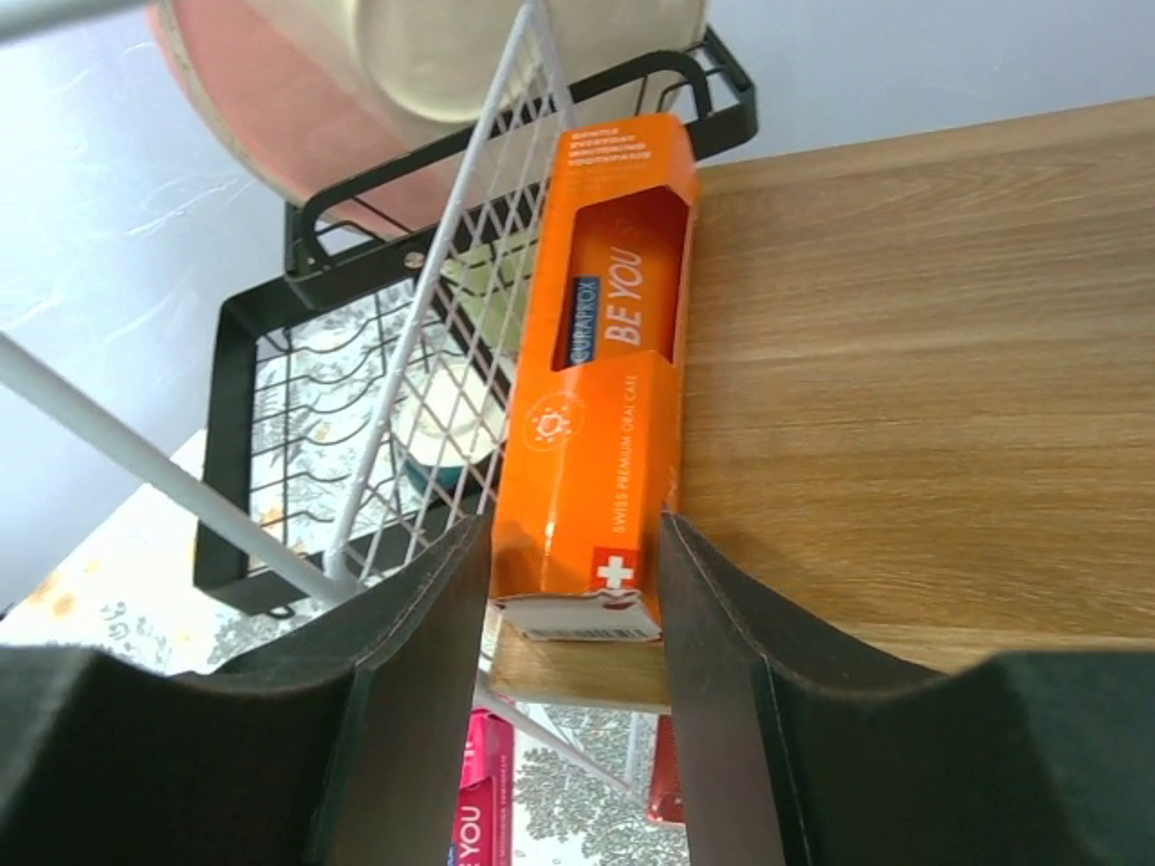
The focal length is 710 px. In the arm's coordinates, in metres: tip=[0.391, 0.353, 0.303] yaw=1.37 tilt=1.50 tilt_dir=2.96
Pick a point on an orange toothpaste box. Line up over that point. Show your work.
Orange toothpaste box: pixel (596, 415)
Spot straight below the gripper: (571, 532)
Offset right in the image ≈ 0.007 m
Offset up in the image ≈ 0.028 m
Image right, in the arm's axes = (cos(yaw), sin(yaw)) = (cos(1.37), sin(1.37)) = (0.199, 0.980)
Image up, in the arm's axes = (-sin(yaw), cos(yaw)) = (-0.980, 0.199)
Move = offset right * image right + offset up * image up = 0.007 * (0.199, 0.980) + 0.028 * (-0.980, 0.199) = (-0.026, 0.012) m
Target = tip + move = (0.391, 0.353) + (-0.026, 0.012) = (0.365, 0.365) m
Distance to move = sqrt((-0.026)^2 + 0.012^2) = 0.029 m
Lined up before moving (within 0.02 m)? 0.029 >= 0.02, so no
